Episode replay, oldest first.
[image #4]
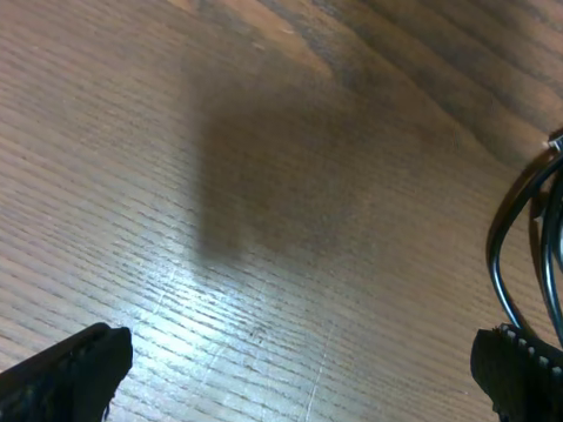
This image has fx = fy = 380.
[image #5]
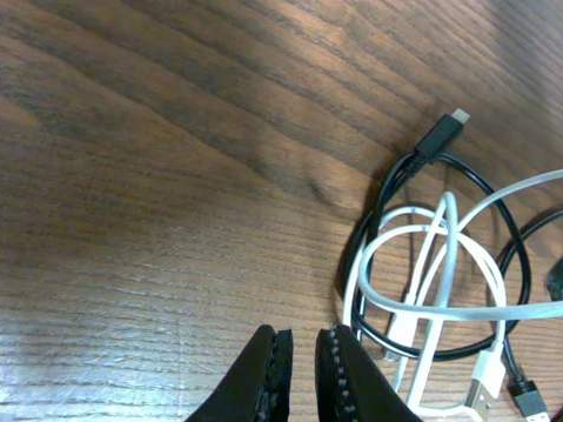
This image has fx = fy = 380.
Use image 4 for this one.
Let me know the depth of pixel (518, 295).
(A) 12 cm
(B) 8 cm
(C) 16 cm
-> C
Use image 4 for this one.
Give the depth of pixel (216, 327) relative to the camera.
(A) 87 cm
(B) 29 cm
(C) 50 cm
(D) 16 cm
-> D
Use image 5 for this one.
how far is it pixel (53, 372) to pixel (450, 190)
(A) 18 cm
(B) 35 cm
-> A
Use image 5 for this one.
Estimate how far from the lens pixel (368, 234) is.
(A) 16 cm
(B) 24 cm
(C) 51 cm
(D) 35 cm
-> A
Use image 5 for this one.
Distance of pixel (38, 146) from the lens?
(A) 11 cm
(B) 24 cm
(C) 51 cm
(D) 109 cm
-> A
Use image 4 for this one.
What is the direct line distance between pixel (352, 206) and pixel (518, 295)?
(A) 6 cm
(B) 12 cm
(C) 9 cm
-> C
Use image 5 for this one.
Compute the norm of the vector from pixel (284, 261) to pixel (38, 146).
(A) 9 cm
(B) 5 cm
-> A
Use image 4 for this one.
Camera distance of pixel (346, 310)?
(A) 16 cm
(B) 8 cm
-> A
